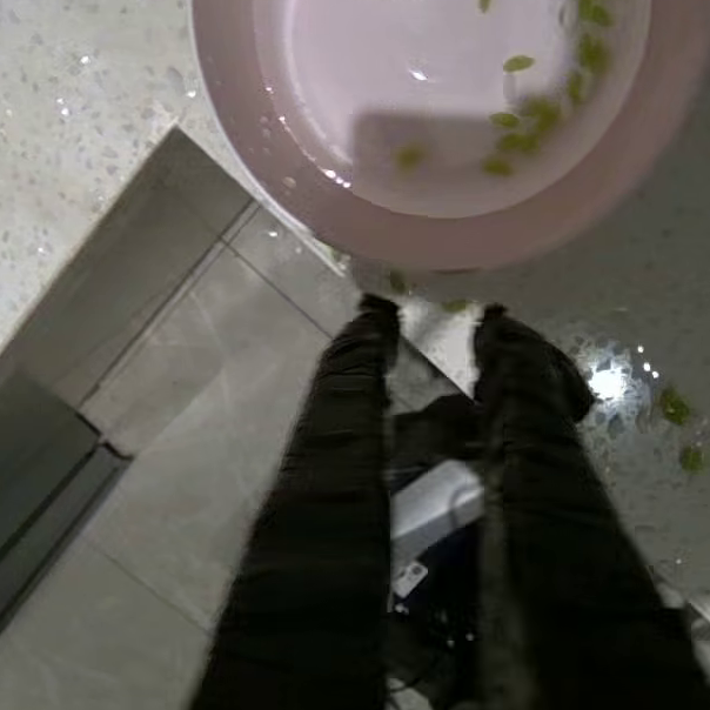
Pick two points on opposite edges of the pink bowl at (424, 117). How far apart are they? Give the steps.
Actual size ≈ 12.8 cm
Edge pixels: (218, 117), (683, 117)
Apparent size = 683 - 218 = 465 px
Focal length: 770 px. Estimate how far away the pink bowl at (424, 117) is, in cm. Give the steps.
Distance = focal length · actual size / apparent size = 770 · 12.8 / 465 = 21.2 cm
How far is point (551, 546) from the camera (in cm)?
8.9
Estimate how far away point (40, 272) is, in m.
0.262
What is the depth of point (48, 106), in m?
0.238
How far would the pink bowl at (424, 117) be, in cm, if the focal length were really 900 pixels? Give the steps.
Distance = focal length · actual size / apparent size = 900 · 12.8 / 465 = 24.8 cm
